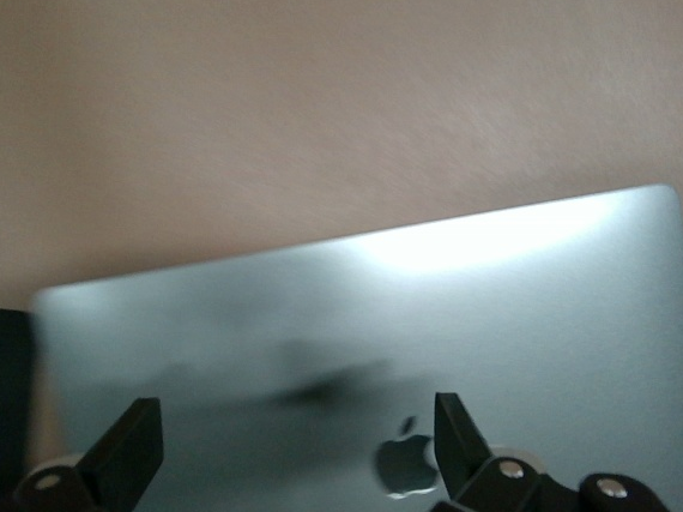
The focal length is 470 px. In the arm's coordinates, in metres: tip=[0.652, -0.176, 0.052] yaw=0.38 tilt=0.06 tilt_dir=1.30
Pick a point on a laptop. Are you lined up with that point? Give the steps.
Laptop: pixel (295, 362)
Going straight down, the gripper lands at: (303, 357)
Error right in the picture ~ -0.004 m
Error up in the picture ~ -0.003 m
Picture right, in the arm's axes = (cos(yaw), sin(yaw)) = (cos(0.38), sin(0.38)) = (0.929, 0.371)
Picture up, in the arm's axes = (-sin(yaw), cos(yaw)) = (-0.371, 0.929)
Move = error right * picture right + error up * picture up = -0.004 * (0.929, 0.371) + (-0.003) * (-0.371, 0.929) = (-0.003, -0.004) m
New position = tip + move = (0.652, -0.176) + (-0.003, -0.004) = (0.649, -0.180) m
Length of the move = sqrt((-0.003)**2 + (-0.004)**2) = 0.005 m
Lined up (within 0.02 m)? 0.005 < 0.02, so yes
